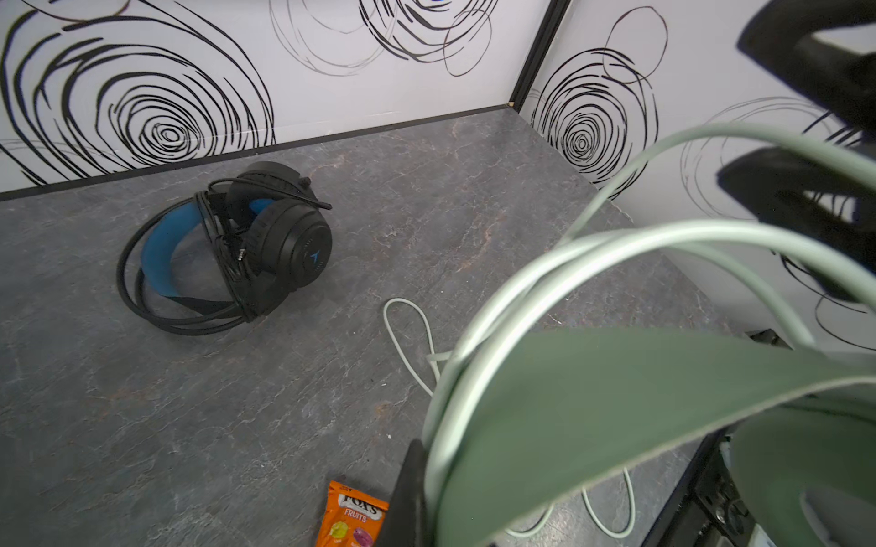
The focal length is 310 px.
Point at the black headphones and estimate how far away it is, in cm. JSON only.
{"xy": [266, 229], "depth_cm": 32.6}
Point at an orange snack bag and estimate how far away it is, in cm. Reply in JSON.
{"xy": [354, 515], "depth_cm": 27.1}
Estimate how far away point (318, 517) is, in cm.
28.9
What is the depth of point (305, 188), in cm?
38.1
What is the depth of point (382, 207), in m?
0.509
